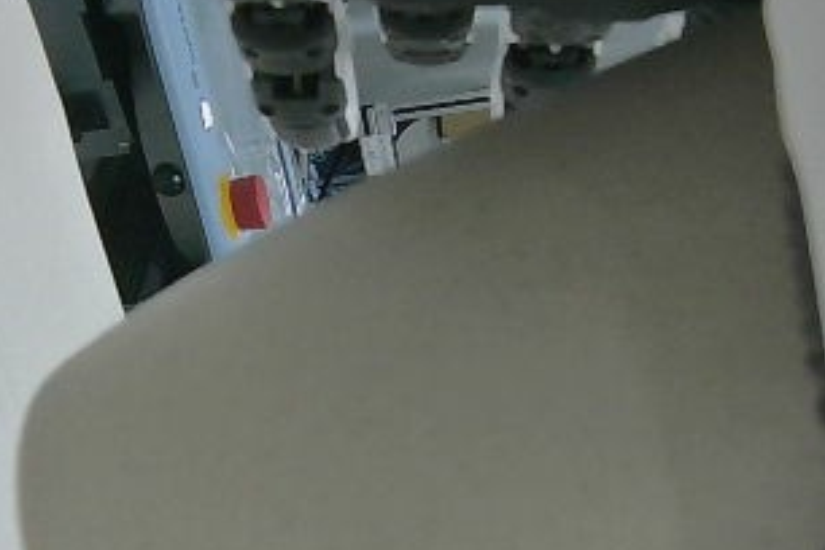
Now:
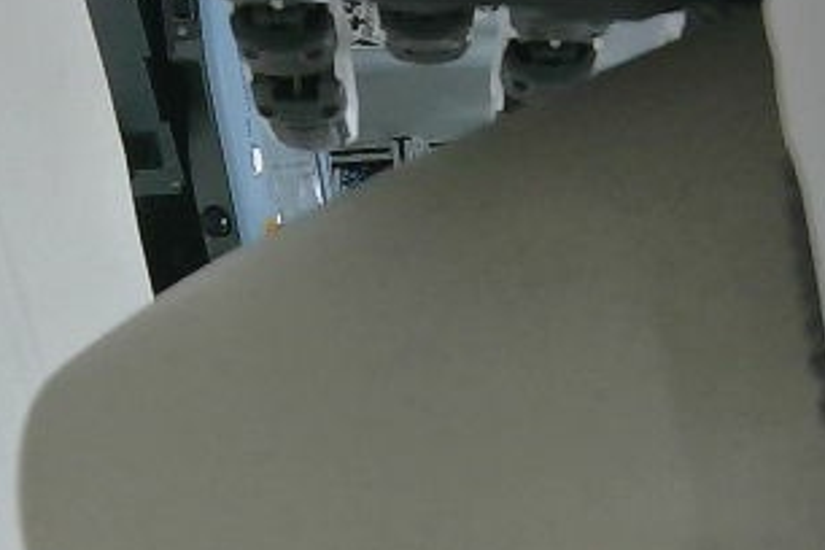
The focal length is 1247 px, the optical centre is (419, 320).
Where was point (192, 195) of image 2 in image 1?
[143, 155]
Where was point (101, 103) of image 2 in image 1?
[33, 54]
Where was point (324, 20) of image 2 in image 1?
on the gripper
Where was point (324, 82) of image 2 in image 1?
on the gripper
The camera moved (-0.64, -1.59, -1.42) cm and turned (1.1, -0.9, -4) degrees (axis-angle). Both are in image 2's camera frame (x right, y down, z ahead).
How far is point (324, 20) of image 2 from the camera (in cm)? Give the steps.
Match in image 1: it moves with the camera, so can't triangulate
Depth by eye ≈ 16.1 cm
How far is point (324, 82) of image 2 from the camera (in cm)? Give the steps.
Match in image 1: it moves with the camera, so can't triangulate
Depth by eye ≈ 17.5 cm
